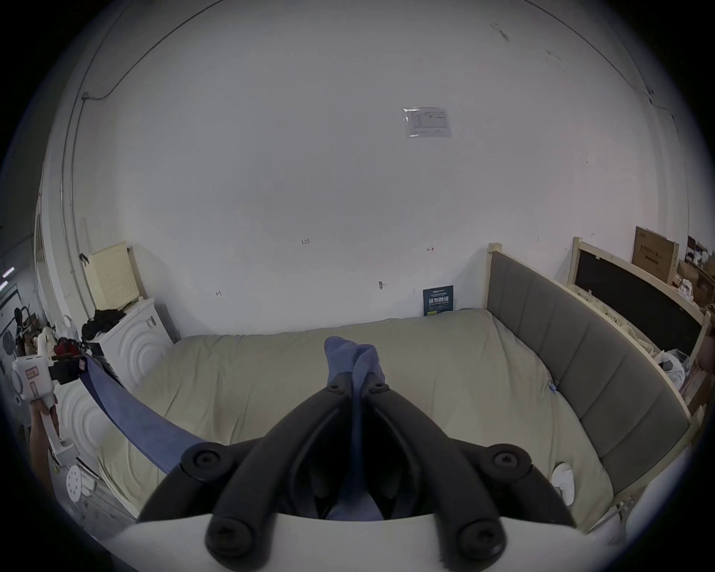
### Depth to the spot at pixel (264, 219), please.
97.3 cm

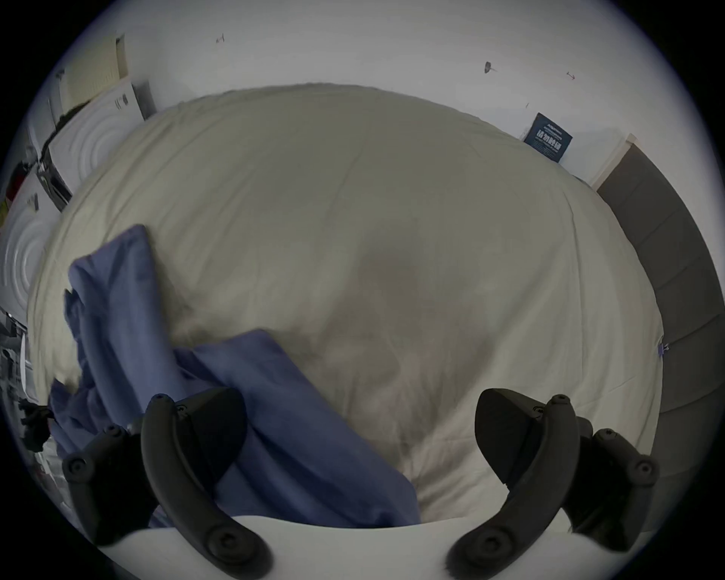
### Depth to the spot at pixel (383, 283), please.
14.4 cm

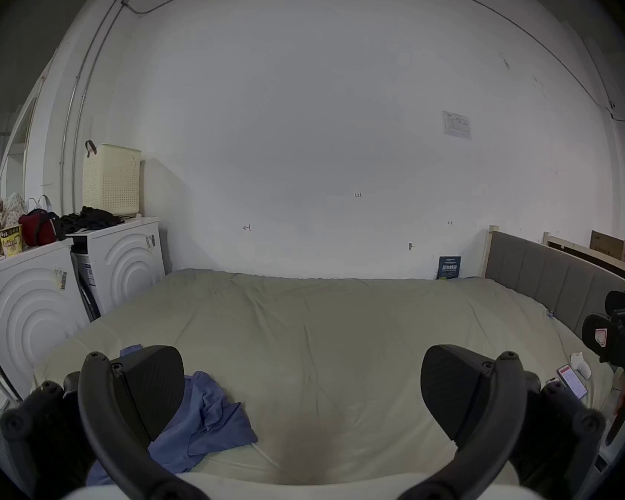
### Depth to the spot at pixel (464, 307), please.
77.8 cm

